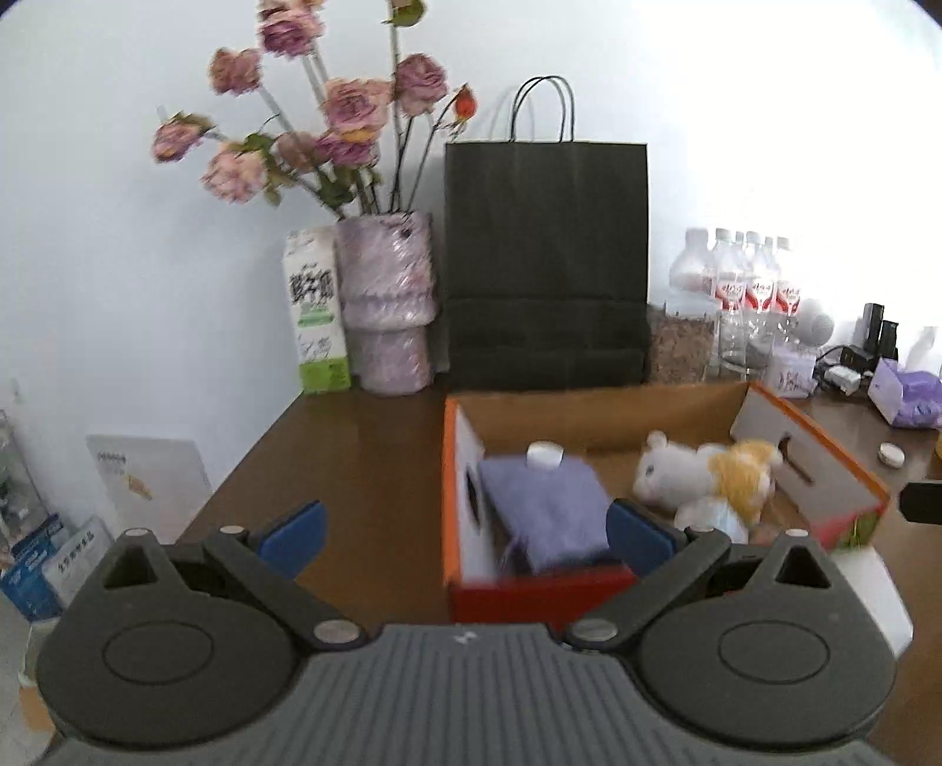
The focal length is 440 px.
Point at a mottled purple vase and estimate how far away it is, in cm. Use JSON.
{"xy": [384, 254], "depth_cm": 51.1}
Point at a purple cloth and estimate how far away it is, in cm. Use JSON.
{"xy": [554, 511], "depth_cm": 29.9}
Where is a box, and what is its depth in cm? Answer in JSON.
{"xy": [309, 261], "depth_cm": 54.7}
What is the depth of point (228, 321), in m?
0.69
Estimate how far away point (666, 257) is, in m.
0.60
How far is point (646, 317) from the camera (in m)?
0.52
